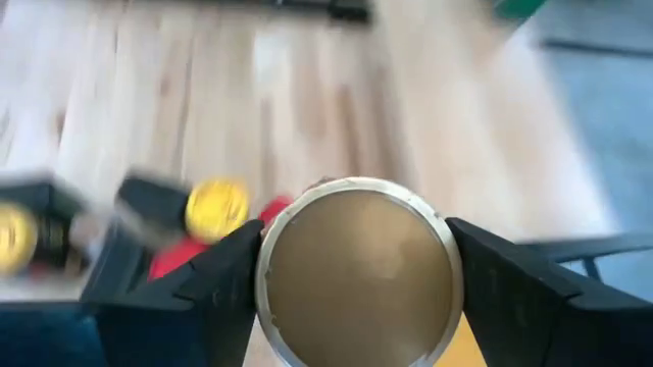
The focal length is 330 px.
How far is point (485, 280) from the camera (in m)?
0.082
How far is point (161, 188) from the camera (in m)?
0.285
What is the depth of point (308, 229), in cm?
9.1
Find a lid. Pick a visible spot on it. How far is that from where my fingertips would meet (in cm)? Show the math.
Where the fingertips would meet: pixel (357, 237), depth ≈ 10.9 cm
Lid: pixel (359, 273), depth ≈ 9.0 cm
Forward = object depth − fingertip depth = 9.0 − 10.9 = -1.9 cm
Right of the fingertips ≈ -0.1 cm
Down from the fingertips ≈ 0.7 cm
Straight-line distance = √(forward² + right² + down²) = √((-1.9)² + (-0.1)² + 0.7²) = 2.0 cm
